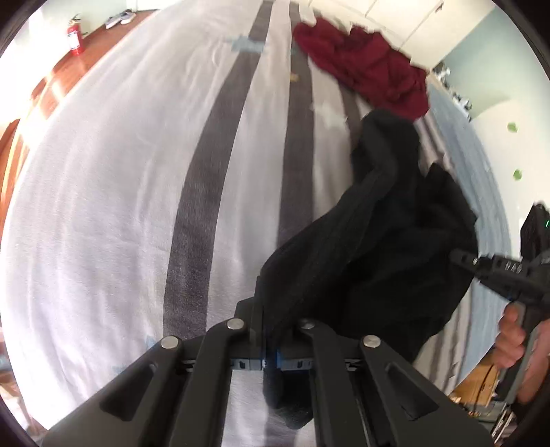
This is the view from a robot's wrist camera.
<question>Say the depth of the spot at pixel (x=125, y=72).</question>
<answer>roughly 24.6 cm</answer>
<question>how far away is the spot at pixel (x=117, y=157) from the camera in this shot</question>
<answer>roughly 20.9 cm</answer>
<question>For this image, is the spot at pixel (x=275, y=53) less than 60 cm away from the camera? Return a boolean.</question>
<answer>true</answer>
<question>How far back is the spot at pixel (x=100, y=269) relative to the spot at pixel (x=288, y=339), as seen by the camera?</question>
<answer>roughly 9.7 cm</answer>
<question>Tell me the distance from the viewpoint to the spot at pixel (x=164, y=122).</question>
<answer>roughly 24.3 cm</answer>
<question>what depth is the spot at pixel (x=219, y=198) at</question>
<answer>roughly 23.6 cm</answer>
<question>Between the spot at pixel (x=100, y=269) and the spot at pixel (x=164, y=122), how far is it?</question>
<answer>roughly 20.7 cm</answer>
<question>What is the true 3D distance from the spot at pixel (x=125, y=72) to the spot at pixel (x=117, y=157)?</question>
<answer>roughly 21.5 cm</answer>
